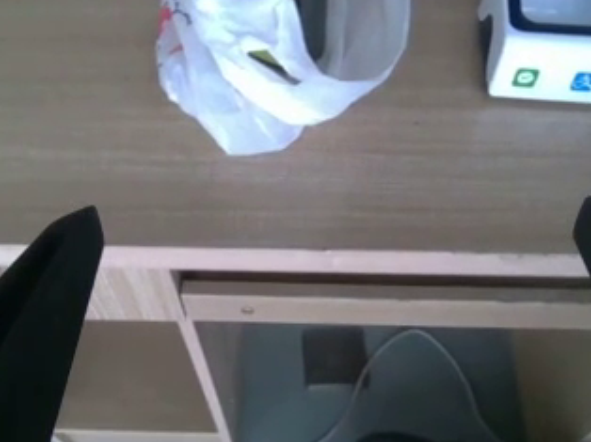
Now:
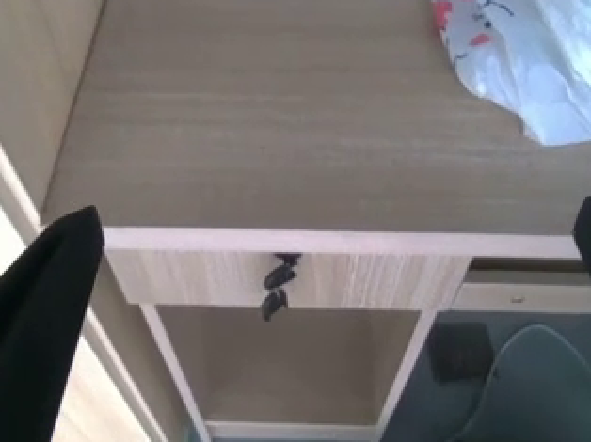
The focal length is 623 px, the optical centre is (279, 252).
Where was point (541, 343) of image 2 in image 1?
[415, 347]
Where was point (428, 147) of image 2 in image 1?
[115, 158]
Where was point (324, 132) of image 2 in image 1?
[17, 144]
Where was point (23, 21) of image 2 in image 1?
out of view
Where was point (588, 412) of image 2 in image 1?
[455, 418]
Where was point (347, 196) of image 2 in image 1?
[16, 209]
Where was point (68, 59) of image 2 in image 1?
out of view
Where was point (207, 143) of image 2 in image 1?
out of view
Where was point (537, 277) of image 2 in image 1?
[254, 287]
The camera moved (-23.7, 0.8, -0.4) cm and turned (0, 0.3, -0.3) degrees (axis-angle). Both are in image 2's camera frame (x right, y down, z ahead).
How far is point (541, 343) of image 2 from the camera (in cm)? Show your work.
Same point in image 1: (415, 347)
Lens distortion: small
Without the rotation = (415, 347) rotated by (0, -0.3, 0.3) degrees = (411, 348)
Disparity in x = 411 - 541 = -130 px
Pixels from centre = 411 - 279 = 132 px
Depth = (focal length * move right - pixels from centre * move ahead) / disparity = (623 * (-23.7) - 132 * (-0.4)) / (-130) = (-14765.1 - (-52.8)) / (-130) = -14712.3 / (-130) = 113.2 cm
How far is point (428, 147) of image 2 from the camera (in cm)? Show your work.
Same point in image 1: (115, 158)
Lens distortion: small
Without the rotation = (115, 158) rotated by (0, -0.3, 0.3) degrees = (112, 157)
Disparity in x = 112 - 428 = -316 px
Pixels from centre = 112 - 279 = -167 px
Depth = (focal length * move right - pixels from centre * move ahead) / disparity = (623 * (-23.7) - (-167) * (-0.4)) / (-316) = (-14765.1 - 66.8) / (-316) = -14831.9 / (-316) = 46.9 cm
